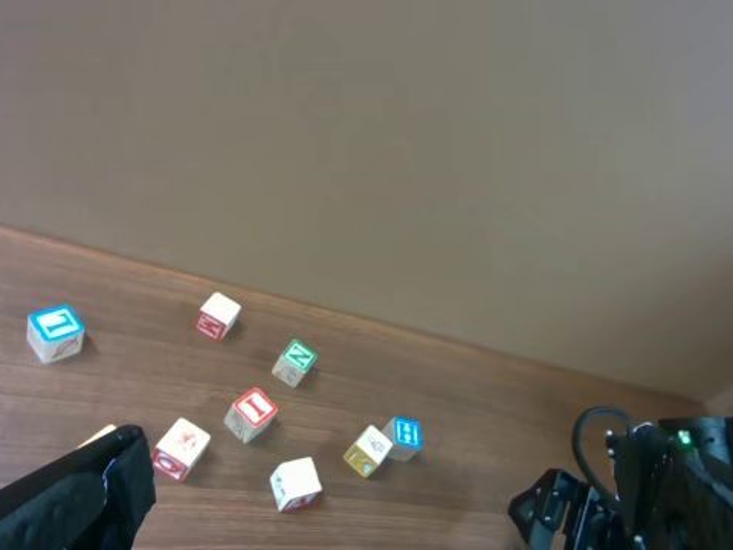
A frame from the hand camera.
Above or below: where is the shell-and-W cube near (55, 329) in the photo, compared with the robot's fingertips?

In the photo, the shell-and-W cube near (55, 329) is above the robot's fingertips.

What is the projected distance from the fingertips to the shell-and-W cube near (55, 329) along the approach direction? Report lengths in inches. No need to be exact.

The shell-and-W cube near (55, 329) is 11in ahead.

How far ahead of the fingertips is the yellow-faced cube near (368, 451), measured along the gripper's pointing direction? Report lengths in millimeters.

It's 274mm.

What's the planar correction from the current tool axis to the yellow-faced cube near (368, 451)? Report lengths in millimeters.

The sideways and vertical offset from the gripper's axis to the yellow-faced cube near (368, 451) is 25mm to the left and 279mm down.

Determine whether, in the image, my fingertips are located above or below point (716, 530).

In the image, the fingertips are above point (716, 530).

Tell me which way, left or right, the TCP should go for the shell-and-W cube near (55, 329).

Left, that's it.

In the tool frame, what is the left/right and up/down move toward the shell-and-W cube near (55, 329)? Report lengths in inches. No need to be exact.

To line the gripper up with the shell-and-W cube near (55, 329) in its own frame, it should move 11in to the left and 6in down.

